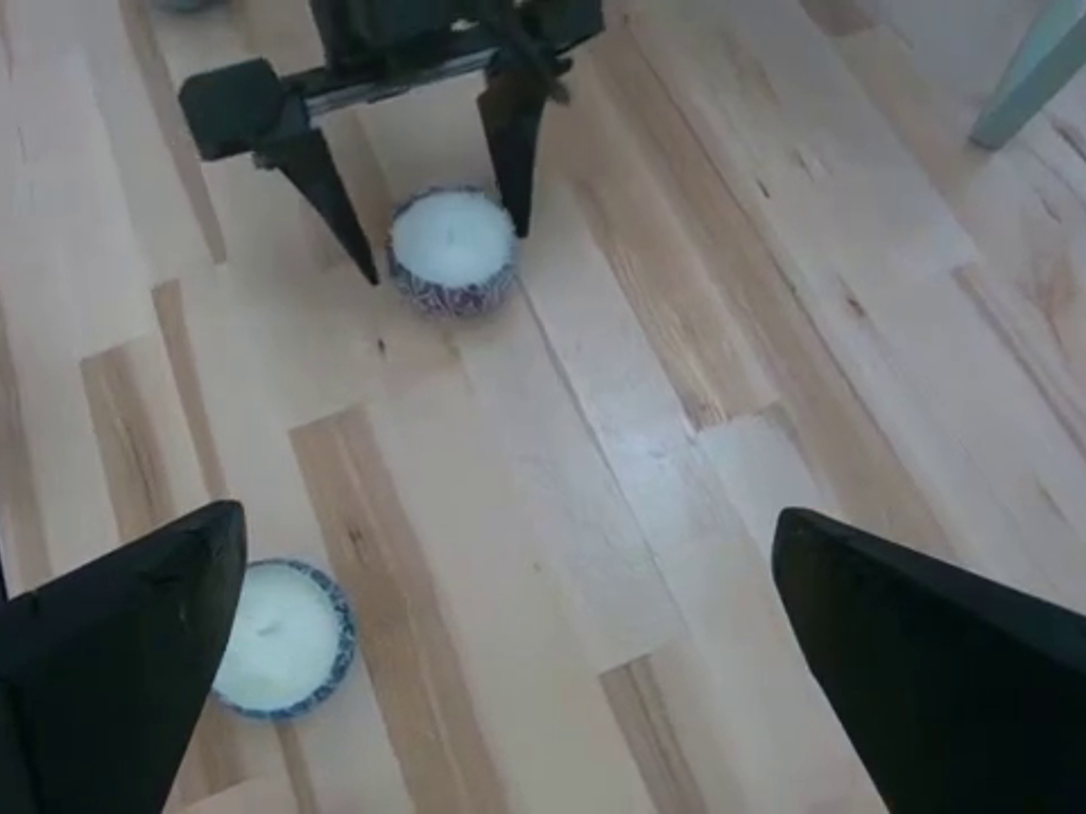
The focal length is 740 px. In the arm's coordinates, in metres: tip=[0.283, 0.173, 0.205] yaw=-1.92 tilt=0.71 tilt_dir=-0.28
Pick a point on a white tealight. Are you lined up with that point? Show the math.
White tealight: at (286, 643)
Going straight down, the gripper lands at: (502, 628)
Offset right in the picture ~ -0.084 m
Offset up in the picture ~ -0.008 m
Picture right, in the arm's axes = (cos(yaw), sin(yaw)) = (cos(-1.92), sin(-1.92)) = (-0.342, -0.940)
Picture up, in the arm's axes = (-sin(yaw), cos(yaw)) = (0.940, -0.342)
Move = offset right * picture right + offset up * picture up = -0.084 * (-0.342, -0.940) + (-0.008) * (0.940, -0.342) = (0.021, 0.082) m
New position = tip + move = (0.283, 0.173) + (0.021, 0.082) = (0.304, 0.255) m
Length of the move = sqrt(0.021**2 + 0.082**2) = 0.085 m
Lined up (within 0.02 m)? 0.085 >= 0.02, so no
